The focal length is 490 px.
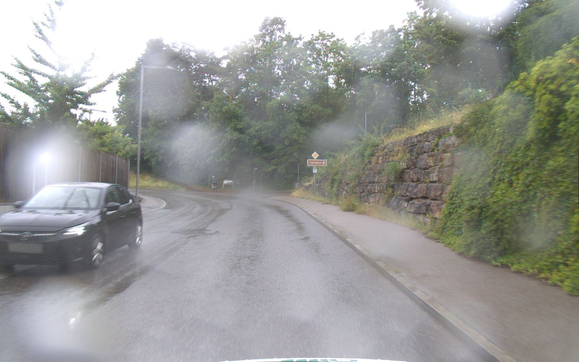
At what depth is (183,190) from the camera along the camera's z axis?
58908mm

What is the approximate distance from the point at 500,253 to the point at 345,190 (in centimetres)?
2105

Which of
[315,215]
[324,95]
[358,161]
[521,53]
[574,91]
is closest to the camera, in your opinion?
[574,91]

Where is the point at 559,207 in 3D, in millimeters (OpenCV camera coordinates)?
(4132, 437, 7591)

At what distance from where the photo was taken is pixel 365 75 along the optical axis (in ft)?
169

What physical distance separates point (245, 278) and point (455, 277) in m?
3.23

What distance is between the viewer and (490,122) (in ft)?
36.1

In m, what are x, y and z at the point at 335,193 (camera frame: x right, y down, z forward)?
(2.62, 0.94, 30.92)

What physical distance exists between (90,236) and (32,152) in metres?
10.8

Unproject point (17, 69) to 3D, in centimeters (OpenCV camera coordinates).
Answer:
(-1378, -515, 2419)

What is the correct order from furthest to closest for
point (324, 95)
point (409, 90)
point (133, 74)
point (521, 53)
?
1. point (133, 74)
2. point (324, 95)
3. point (409, 90)
4. point (521, 53)

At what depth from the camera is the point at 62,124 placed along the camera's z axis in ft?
76.4

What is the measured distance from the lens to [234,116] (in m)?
59.1

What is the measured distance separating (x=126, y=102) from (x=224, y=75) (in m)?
17.5

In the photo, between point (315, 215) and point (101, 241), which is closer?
point (101, 241)

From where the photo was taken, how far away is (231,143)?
6377cm

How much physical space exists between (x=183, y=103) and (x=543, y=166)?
216ft

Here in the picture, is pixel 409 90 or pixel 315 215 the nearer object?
pixel 315 215

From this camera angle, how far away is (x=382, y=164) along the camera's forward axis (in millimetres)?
22375

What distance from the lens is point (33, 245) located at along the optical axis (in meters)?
8.06

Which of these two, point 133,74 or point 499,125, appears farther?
point 133,74

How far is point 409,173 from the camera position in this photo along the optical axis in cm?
1758

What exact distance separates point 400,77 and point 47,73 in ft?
116
